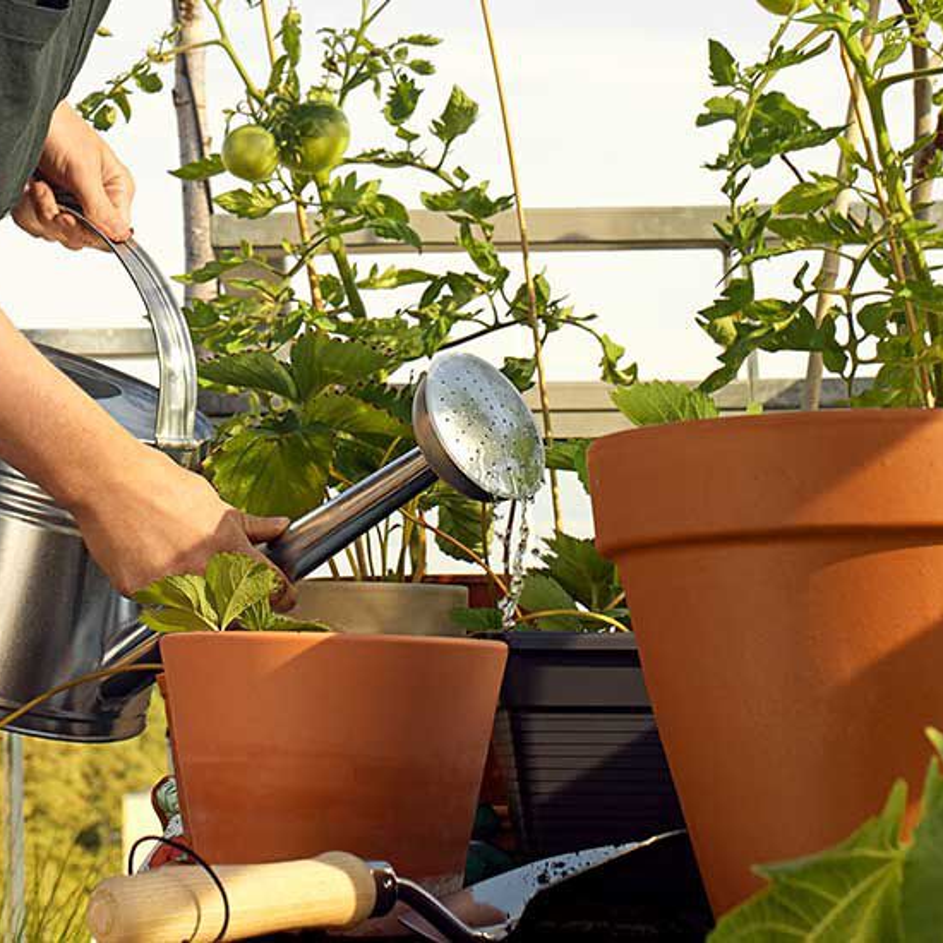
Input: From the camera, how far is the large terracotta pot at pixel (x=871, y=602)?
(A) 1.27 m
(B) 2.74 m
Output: A
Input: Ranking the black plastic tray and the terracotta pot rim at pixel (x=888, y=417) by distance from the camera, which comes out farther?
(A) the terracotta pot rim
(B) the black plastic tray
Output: B
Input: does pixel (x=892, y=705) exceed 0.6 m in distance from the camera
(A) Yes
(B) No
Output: A
